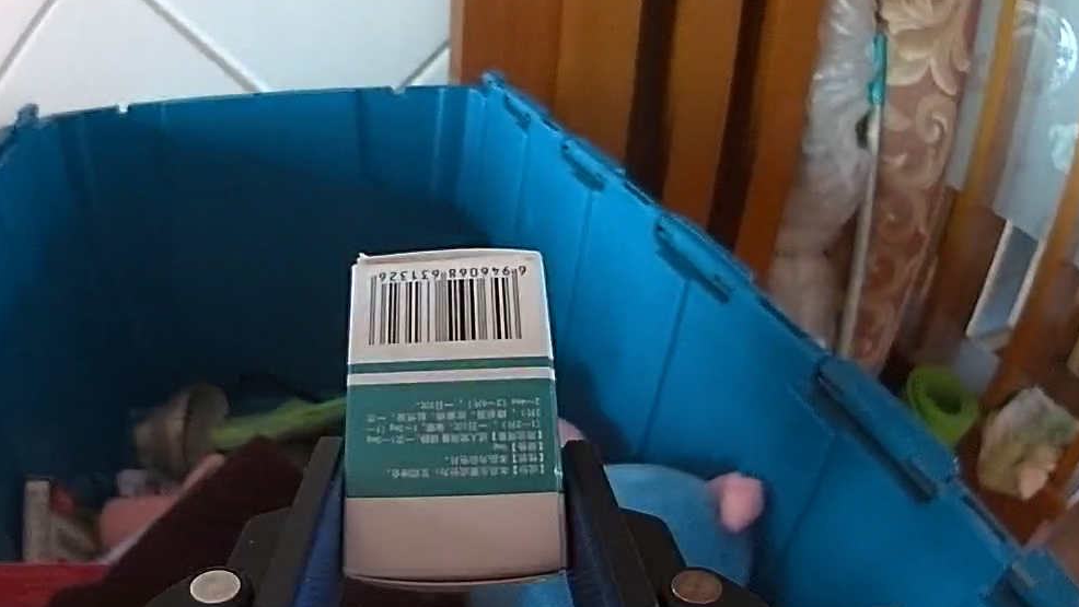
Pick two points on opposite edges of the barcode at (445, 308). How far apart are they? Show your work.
Real size ≈ 2.7 cm
Edges: (369, 312), (520, 306)
Size in pixels = sqrt((520 - 369)^2 + (312 - 306)^2) = 151 px
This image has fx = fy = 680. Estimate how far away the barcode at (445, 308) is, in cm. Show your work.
Distance from the camera = focal length * real size / size in pixels = 680 * 2.7 / 151 = 12.2 cm
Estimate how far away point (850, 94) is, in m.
0.81
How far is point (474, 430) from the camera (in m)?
0.11
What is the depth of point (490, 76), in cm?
54.0
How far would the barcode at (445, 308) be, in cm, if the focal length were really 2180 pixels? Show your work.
Distance from the camera = focal length * real size / size in pixels = 2180 * 2.7 / 151 = 39.0 cm
